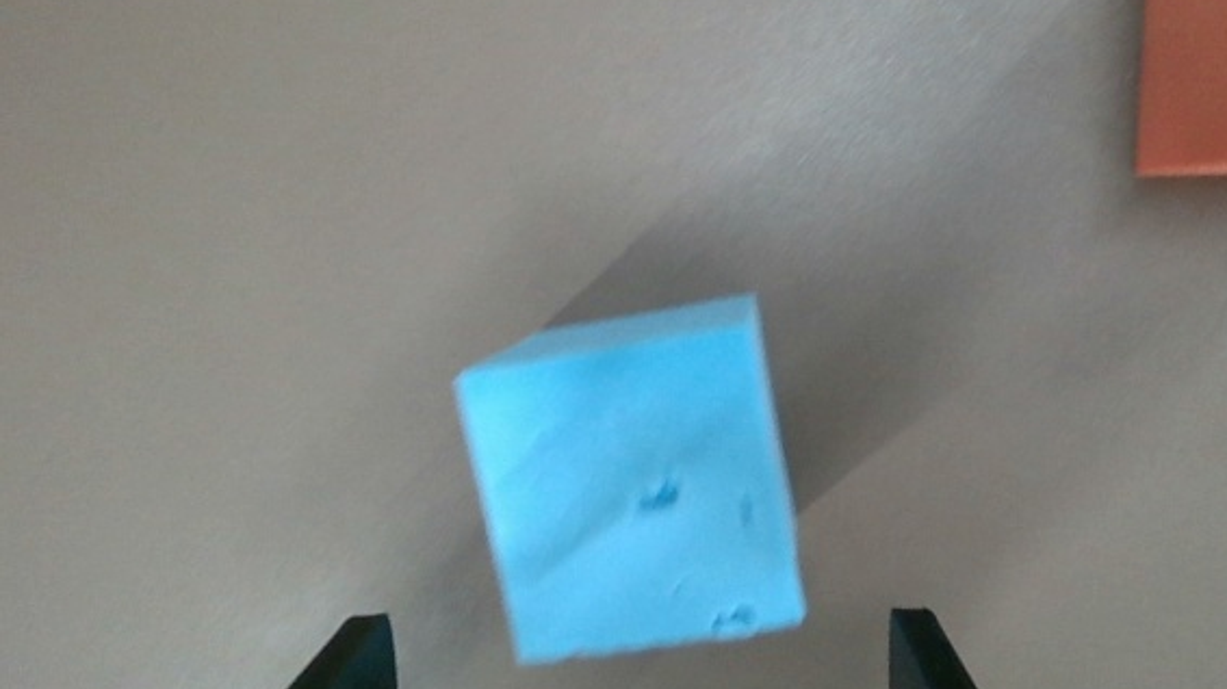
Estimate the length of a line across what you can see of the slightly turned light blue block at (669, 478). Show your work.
True size ≈ 6.2 cm
Edges: (484, 512), (781, 459)
Size in pixels = √((781 − 484)² + (512 − 459)²) = 302 px
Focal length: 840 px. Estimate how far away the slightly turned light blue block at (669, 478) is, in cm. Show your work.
Distance from the camera = focal length × true size / size in pixels = 840 × 6.2 / 302 = 17.2 cm
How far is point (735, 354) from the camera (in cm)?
16.6
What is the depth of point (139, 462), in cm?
23.6
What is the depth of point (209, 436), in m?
0.233
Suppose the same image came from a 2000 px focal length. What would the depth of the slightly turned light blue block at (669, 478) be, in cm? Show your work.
Distance from the camera = focal length × true size / size in pixels = 2000 × 6.2 / 302 = 41.1 cm
